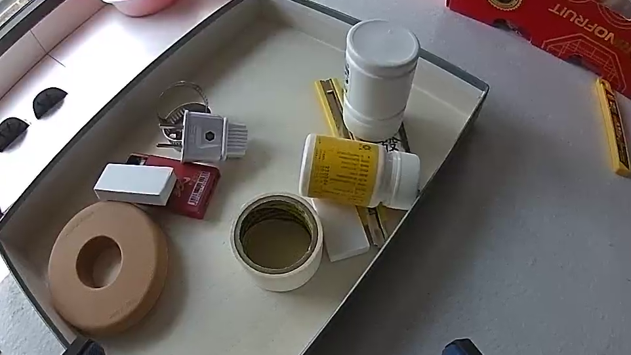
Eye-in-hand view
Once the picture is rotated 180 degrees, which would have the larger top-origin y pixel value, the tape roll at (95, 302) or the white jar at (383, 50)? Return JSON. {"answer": "the white jar"}
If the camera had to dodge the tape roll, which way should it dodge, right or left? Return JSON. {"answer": "right"}
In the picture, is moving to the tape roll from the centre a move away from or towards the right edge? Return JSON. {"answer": "away from"}
